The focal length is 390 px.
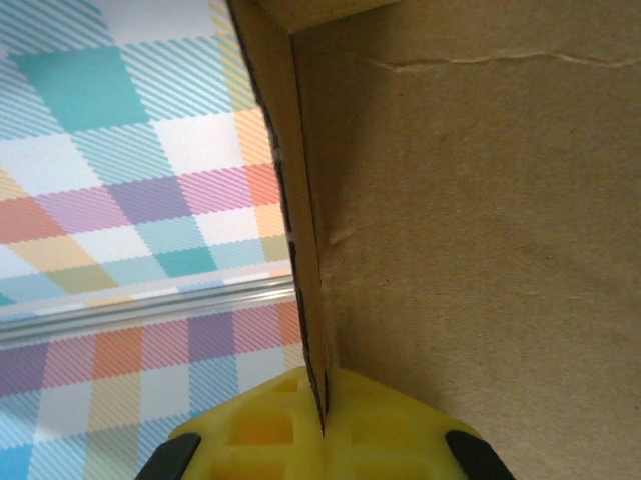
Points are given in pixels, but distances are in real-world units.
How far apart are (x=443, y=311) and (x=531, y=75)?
92 mm

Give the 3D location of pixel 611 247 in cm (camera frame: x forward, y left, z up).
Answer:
(15.6, -11.8, -0.2)

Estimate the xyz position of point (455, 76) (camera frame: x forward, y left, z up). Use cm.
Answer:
(13.5, -4.8, 5.7)

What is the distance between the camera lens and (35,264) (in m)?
0.595

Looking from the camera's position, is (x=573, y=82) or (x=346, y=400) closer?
(x=346, y=400)

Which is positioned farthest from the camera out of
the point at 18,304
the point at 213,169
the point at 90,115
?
the point at 18,304

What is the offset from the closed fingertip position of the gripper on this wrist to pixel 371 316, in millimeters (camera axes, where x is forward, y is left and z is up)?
(55, -19, 7)

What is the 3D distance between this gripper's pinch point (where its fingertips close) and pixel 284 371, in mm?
662

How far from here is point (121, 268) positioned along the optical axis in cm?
65.2

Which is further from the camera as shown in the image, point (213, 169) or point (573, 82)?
point (213, 169)

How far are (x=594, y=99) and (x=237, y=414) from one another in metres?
0.159

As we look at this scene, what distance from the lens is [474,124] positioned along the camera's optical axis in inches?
5.48

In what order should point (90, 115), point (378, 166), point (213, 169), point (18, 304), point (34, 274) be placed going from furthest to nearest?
1. point (18, 304)
2. point (34, 274)
3. point (213, 169)
4. point (90, 115)
5. point (378, 166)

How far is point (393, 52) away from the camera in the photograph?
0.428 ft

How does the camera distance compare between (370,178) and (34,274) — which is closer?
(370,178)

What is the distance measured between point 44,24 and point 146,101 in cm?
9.9

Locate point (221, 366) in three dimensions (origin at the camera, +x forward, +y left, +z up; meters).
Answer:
(0.723, 0.173, -0.231)

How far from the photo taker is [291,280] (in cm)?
78.7

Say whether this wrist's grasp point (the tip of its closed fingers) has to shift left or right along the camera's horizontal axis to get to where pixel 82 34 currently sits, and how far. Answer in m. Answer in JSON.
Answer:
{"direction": "left", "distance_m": 0.200}

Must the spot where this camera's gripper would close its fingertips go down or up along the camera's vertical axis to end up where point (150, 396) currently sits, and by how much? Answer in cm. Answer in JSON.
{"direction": "down", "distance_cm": 24.1}

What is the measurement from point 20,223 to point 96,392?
1.139 ft

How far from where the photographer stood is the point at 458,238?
14.8 centimetres

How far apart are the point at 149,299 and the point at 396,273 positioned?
70.6cm

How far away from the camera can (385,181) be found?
14.0cm

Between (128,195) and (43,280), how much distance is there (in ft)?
0.883

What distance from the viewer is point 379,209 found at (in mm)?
142

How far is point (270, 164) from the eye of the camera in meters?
0.509
